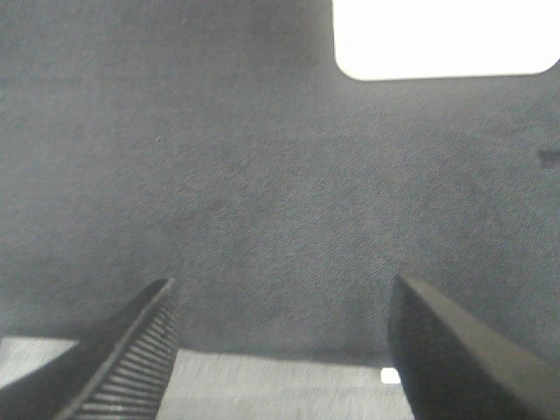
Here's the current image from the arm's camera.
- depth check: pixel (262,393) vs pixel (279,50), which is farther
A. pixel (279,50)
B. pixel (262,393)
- A.
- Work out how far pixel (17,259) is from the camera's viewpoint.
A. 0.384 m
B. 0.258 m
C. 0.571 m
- A.
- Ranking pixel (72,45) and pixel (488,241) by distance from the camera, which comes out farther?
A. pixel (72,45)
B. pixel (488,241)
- A.
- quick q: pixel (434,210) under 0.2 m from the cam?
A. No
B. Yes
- A.
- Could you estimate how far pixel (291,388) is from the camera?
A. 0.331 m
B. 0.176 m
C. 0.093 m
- A.
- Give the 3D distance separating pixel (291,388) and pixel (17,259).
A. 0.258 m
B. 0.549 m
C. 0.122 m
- A.
